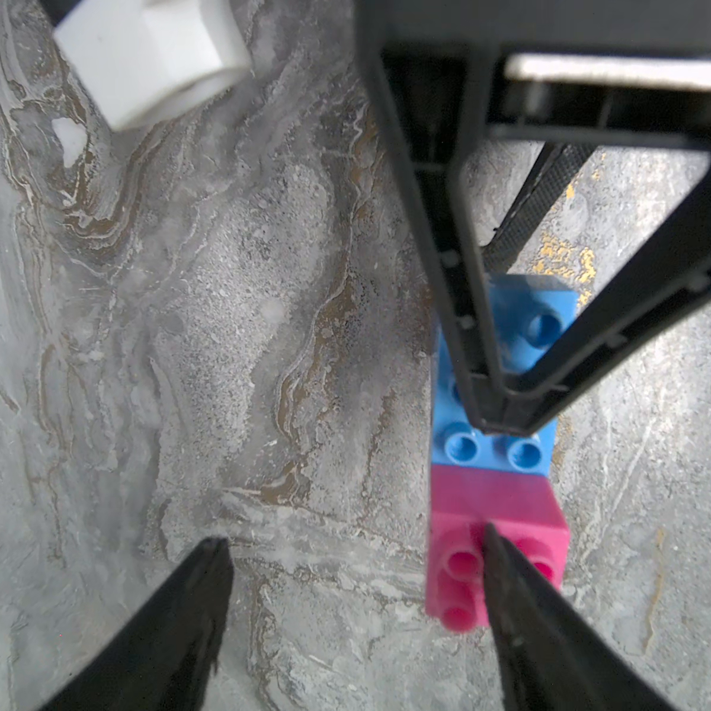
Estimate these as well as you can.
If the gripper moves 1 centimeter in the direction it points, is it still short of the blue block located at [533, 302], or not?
yes
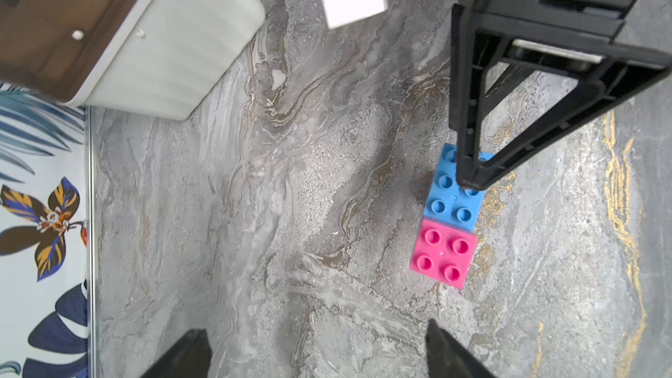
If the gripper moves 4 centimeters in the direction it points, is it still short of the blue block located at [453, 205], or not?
yes
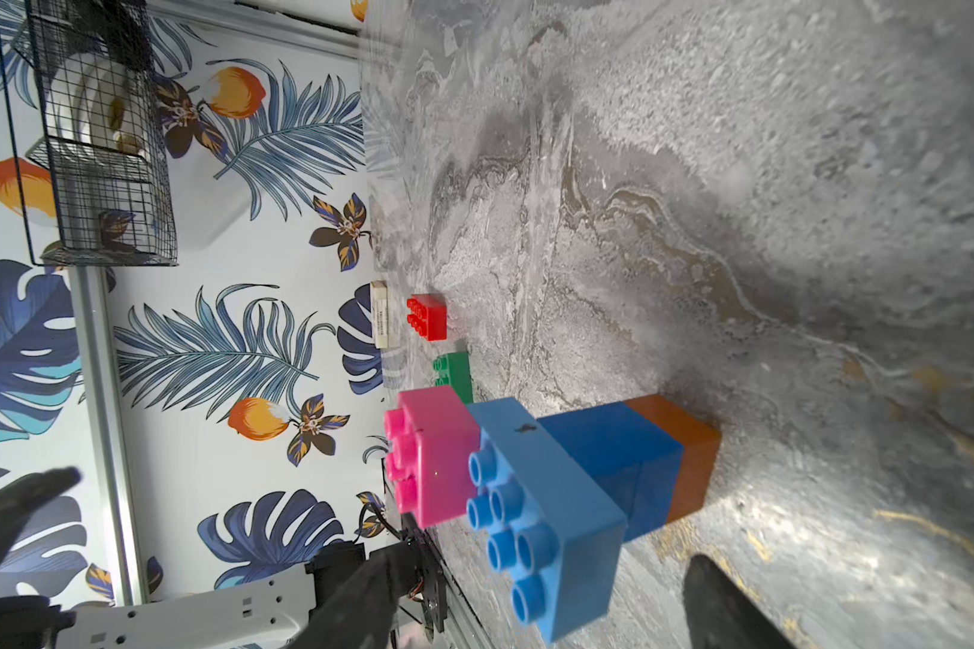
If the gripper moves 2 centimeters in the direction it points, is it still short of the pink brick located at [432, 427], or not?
yes
